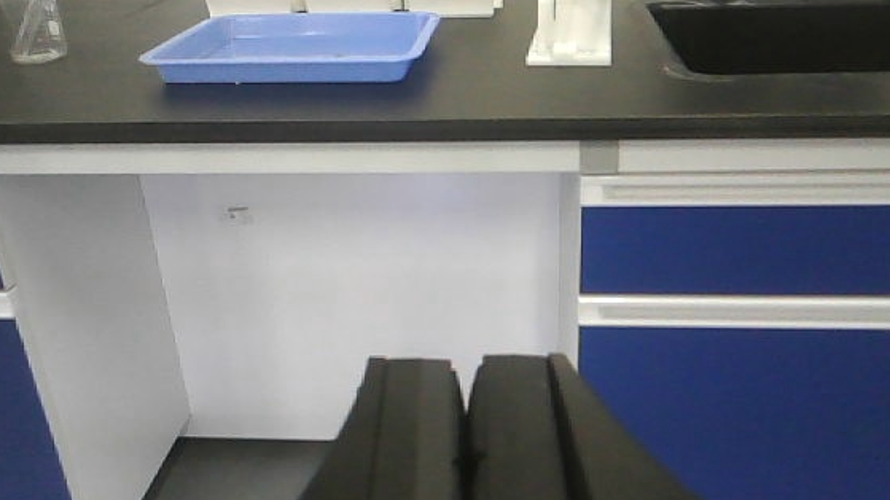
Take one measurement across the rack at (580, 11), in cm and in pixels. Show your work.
Physical size ~ 9.1 cm
Edge pixels: (538, 11), (610, 11)
Apparent size = 610 - 538 = 72 px
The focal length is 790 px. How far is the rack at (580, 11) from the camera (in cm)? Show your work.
Depth = focal length * physical size / apparent size = 790 * 9.1 / 72 = 99.8 cm
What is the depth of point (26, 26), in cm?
102.6
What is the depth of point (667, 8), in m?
1.237
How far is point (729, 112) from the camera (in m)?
0.771
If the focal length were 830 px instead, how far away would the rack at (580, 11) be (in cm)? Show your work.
Depth = focal length * physical size / apparent size = 830 * 9.1 / 72 = 104.9 cm
